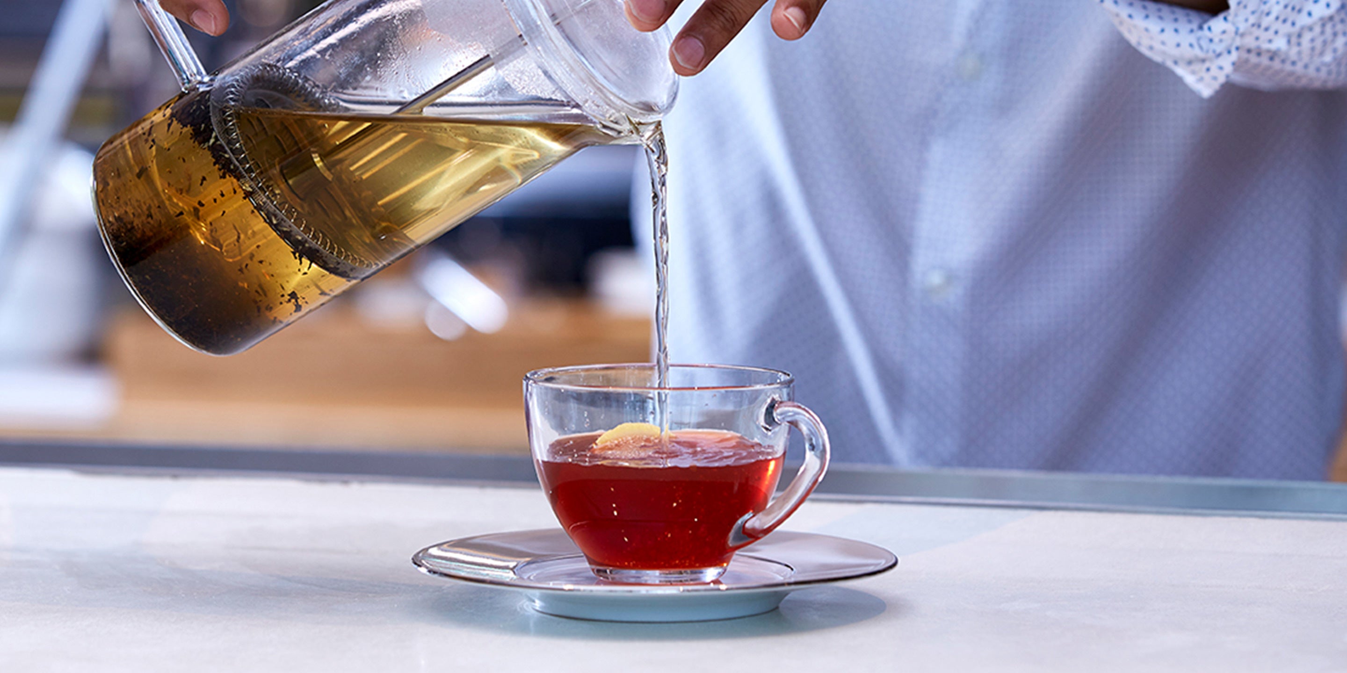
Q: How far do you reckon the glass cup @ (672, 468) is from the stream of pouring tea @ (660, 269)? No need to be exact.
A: 3 inches
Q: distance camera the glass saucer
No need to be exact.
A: 25 inches
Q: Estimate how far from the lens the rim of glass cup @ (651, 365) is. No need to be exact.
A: 29 inches
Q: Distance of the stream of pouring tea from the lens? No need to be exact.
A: 29 inches
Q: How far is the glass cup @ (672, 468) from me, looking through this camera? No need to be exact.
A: 27 inches
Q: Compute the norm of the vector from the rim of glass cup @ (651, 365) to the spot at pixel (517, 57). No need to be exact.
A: 4 inches
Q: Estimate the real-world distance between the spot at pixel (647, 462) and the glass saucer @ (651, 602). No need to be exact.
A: 2 inches
